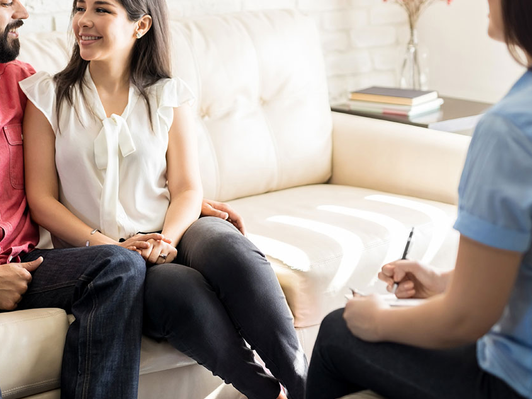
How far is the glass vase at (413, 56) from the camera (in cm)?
304.3
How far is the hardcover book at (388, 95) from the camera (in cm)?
275.8
